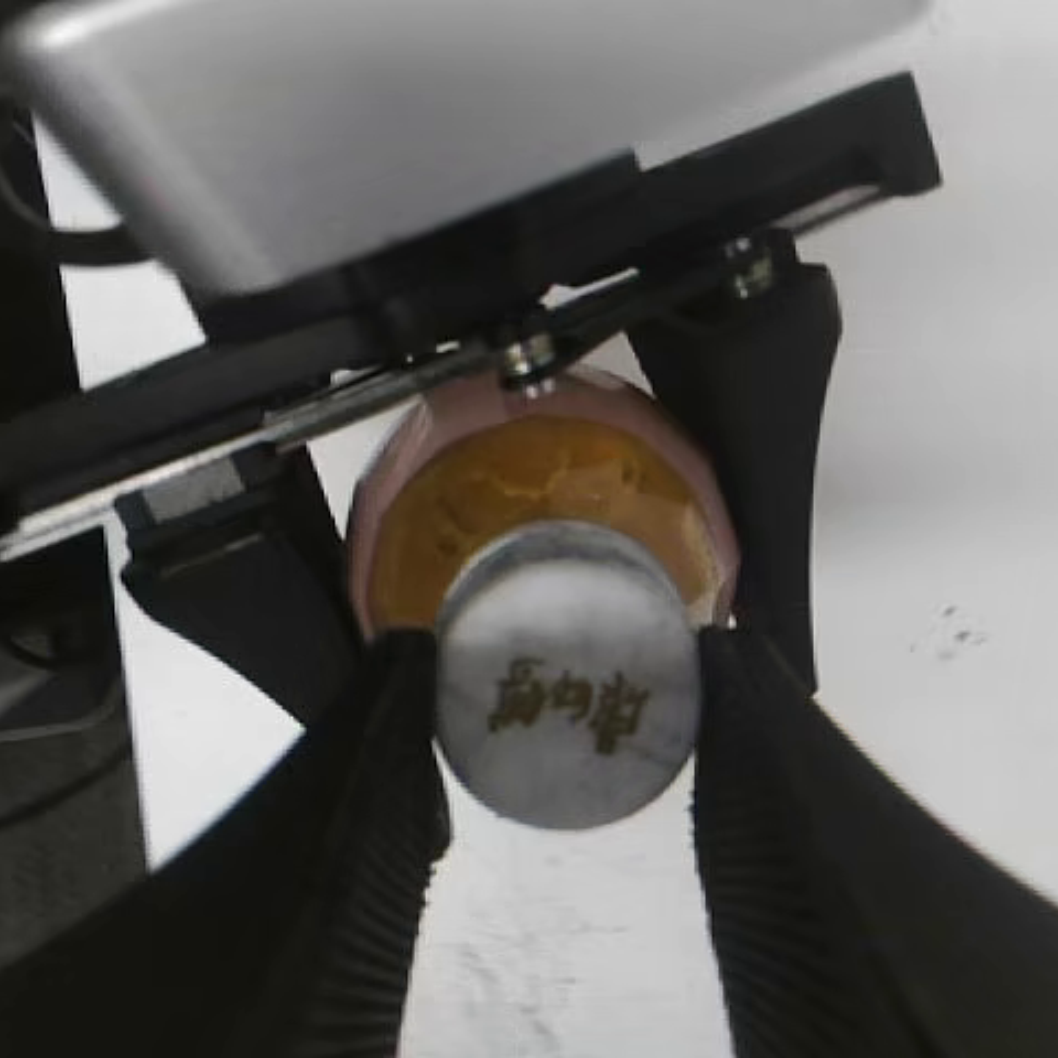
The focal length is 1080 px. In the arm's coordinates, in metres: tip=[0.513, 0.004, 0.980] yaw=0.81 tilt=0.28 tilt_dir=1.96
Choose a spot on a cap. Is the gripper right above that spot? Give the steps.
Cap: pixel (569, 702)
Spot straight below the gripper: (570, 715)
Gap right in the image ≈ -0.002 m
Gap up in the image ≈ 0.006 m
Image right, in the arm's axes = (cos(yaw), sin(yaw)) = (cos(0.81), sin(0.81)) = (0.689, 0.724)
Image up, in the arm's axes = (-sin(yaw), cos(yaw)) = (-0.724, 0.689)
Move = gap right × image right + gap up × image up = -0.002 × (0.689, 0.724) + 0.006 × (-0.724, 0.689) = (-0.006, 0.003) m
Target = tip + move = (0.513, 0.004) + (-0.006, 0.003) = (0.507, 0.007) m
Distance to move = √((-0.006)² + 0.003²) = 0.007 m
Lined up (within 0.02 m)? 0.007 < 0.02, so yes
